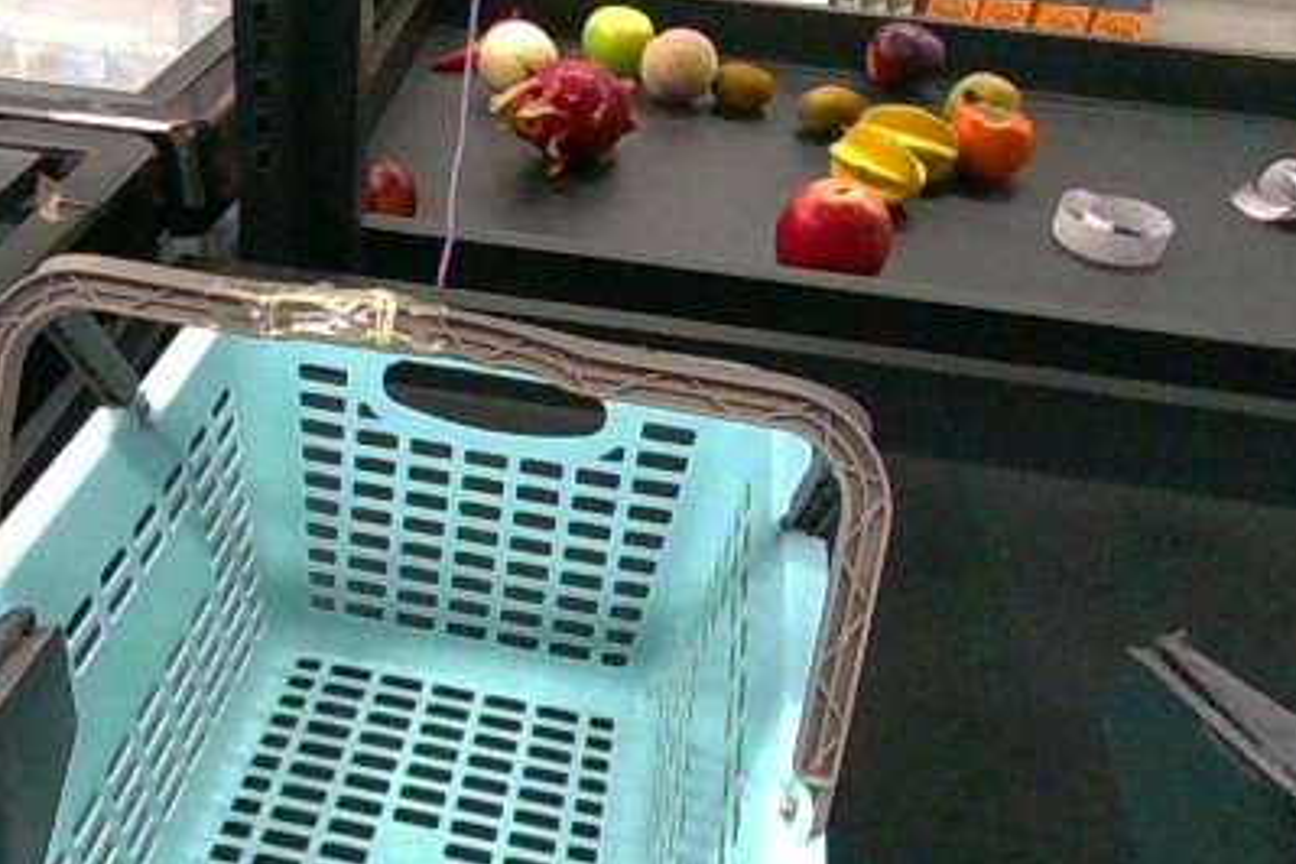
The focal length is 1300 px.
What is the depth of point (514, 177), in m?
1.271
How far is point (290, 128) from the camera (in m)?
0.890
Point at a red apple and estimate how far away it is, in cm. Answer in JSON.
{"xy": [836, 225], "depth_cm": 107.2}
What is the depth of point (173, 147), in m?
0.900
